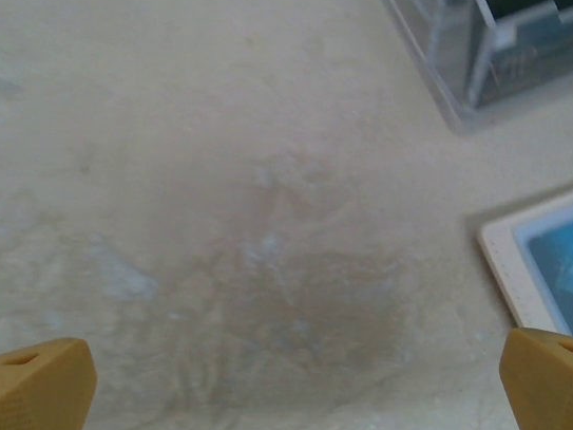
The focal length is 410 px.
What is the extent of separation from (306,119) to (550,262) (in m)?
0.108

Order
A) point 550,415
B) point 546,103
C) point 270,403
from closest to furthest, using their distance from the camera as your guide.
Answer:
1. point 550,415
2. point 270,403
3. point 546,103

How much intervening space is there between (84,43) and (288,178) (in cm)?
11.0

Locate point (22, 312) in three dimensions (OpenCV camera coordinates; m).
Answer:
(-0.100, 0.037, 0.157)

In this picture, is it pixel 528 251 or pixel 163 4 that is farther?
pixel 163 4

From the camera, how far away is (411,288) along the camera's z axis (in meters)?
0.155

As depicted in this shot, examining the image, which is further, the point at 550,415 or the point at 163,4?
the point at 163,4

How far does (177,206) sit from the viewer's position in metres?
0.163

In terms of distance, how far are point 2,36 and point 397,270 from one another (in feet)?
0.652

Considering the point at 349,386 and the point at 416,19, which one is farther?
the point at 416,19

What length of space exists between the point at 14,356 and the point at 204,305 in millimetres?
77

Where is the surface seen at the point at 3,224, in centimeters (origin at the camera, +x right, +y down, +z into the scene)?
(-11.3, 0.4, 16.4)

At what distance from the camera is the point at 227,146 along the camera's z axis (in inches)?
6.61

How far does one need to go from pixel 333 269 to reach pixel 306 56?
91 mm

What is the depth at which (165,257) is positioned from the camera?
16.0 cm

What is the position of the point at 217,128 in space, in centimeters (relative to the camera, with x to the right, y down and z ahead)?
(-2.8, -3.6, 16.9)

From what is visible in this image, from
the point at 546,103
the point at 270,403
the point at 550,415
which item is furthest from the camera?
the point at 546,103

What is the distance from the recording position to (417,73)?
17.2cm

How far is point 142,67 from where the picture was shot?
17.6cm

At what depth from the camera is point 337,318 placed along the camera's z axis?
154mm

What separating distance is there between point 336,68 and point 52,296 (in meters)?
0.146

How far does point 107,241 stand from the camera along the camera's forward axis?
161 mm

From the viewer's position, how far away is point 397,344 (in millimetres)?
151
